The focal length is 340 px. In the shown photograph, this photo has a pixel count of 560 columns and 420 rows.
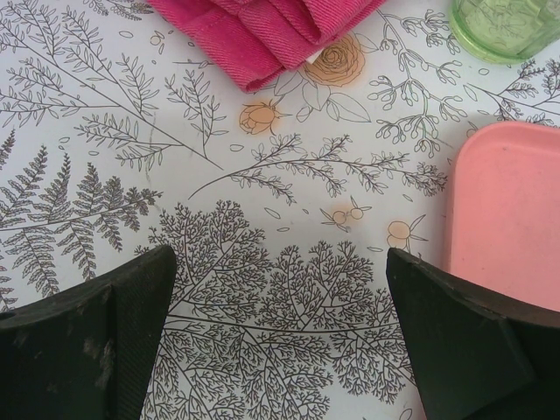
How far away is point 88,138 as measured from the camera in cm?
17.4

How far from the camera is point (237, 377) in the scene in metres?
0.151

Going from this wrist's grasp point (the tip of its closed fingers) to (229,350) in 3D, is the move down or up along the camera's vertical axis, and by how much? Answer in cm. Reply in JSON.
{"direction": "down", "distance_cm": 4.4}

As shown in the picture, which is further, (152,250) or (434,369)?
(152,250)

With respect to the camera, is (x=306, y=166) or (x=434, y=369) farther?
(x=306, y=166)

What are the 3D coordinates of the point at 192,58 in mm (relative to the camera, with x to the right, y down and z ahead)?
(-47, -84, 188)

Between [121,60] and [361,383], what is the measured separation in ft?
0.669

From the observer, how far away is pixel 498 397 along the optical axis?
72 millimetres

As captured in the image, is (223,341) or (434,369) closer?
(434,369)

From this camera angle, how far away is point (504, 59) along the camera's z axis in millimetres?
193

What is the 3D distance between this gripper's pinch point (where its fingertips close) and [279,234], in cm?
1.9

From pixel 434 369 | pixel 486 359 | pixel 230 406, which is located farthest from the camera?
pixel 230 406

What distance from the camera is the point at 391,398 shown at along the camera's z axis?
15.2 centimetres

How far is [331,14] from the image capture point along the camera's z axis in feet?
0.515

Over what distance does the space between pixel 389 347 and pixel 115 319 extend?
0.119 meters

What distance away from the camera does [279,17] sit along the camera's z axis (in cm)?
16.3

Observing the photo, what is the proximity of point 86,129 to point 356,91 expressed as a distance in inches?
5.69

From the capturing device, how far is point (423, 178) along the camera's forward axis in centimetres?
17.8

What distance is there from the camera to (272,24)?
164 mm

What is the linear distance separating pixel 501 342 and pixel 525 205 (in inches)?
5.27

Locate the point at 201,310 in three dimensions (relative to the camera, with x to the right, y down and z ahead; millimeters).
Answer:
(-34, 46, 157)

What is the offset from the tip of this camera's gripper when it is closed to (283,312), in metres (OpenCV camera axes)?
(0.002, 0.029, 0.009)

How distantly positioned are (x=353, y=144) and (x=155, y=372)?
0.145 m

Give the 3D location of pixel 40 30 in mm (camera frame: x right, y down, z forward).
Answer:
(-130, -100, 187)

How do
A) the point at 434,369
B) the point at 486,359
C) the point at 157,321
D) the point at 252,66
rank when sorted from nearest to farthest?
the point at 486,359, the point at 434,369, the point at 157,321, the point at 252,66

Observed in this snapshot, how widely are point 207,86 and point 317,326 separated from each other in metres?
0.136

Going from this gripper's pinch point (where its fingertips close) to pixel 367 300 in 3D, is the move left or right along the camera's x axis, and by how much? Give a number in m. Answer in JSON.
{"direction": "right", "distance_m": 0.041}
